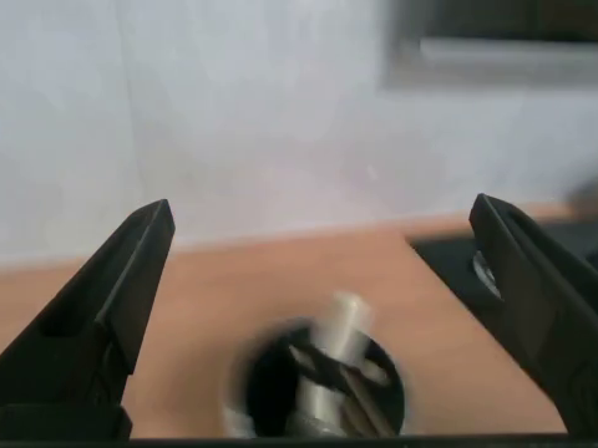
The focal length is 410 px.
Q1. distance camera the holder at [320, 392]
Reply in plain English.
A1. As far as I can tell, the holder at [320, 392] is 314 millimeters from the camera.

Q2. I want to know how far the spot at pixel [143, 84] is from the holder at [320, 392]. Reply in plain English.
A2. The segment joining the spot at pixel [143, 84] and the holder at [320, 392] has a length of 503 millimeters.

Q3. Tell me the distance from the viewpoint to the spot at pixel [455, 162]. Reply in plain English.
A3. From the lens, the spot at pixel [455, 162] is about 875 millimeters away.

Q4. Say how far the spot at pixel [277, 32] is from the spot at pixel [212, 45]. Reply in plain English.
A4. The spot at pixel [277, 32] and the spot at pixel [212, 45] are 100 millimeters apart.

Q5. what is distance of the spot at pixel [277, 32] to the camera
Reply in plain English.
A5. The depth at the spot at pixel [277, 32] is 615 millimeters.

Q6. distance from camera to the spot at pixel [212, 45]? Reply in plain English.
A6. Looking through the camera, the spot at pixel [212, 45] is about 595 millimeters away.

